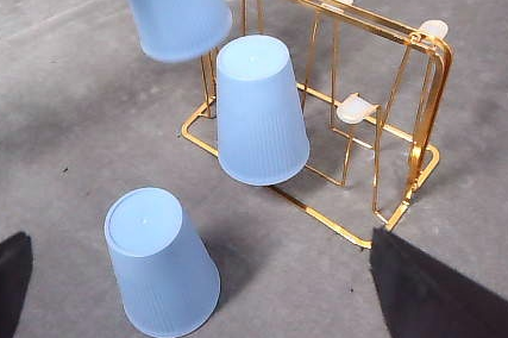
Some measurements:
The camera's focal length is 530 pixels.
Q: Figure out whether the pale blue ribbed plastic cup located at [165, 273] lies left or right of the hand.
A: left
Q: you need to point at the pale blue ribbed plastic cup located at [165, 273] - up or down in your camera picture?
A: down
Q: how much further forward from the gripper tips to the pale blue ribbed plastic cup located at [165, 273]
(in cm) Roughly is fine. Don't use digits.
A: twenty centimetres
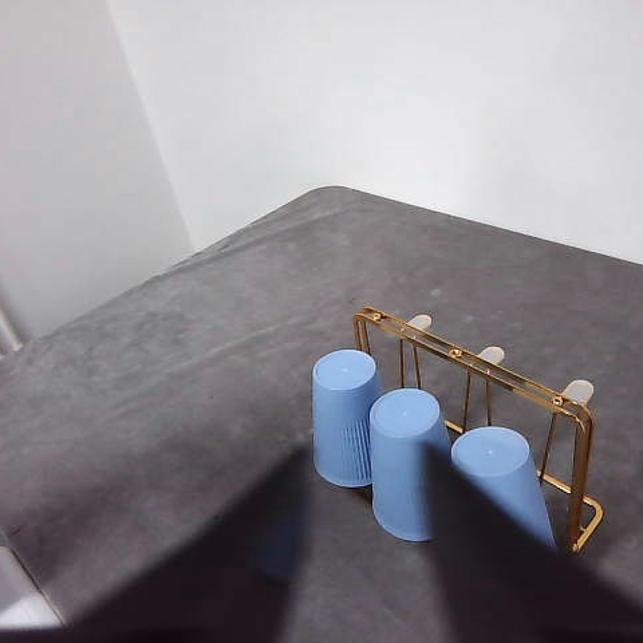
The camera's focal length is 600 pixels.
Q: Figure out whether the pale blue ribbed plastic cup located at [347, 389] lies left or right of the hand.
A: left
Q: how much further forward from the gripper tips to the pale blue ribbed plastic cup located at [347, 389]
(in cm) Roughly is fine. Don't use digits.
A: thirty-five centimetres
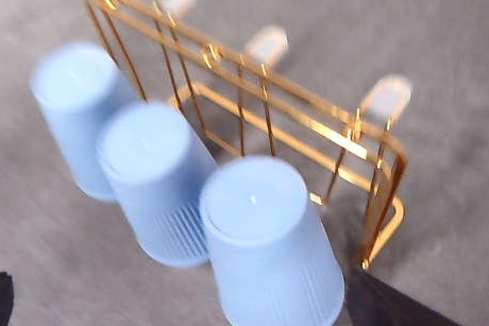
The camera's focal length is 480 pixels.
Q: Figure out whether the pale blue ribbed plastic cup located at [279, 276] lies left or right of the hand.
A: right
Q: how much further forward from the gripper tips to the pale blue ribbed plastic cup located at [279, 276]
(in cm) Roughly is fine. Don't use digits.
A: eleven centimetres
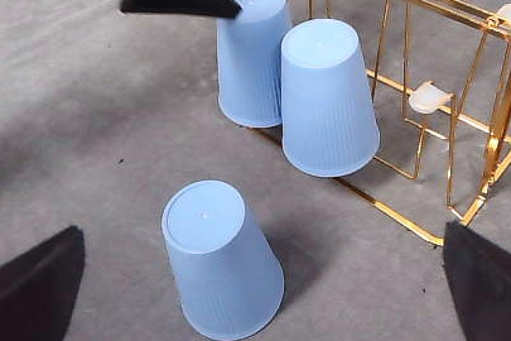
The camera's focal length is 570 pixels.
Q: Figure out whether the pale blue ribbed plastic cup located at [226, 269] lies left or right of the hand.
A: left
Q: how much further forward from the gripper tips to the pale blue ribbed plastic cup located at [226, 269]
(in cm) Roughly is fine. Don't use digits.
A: twenty centimetres
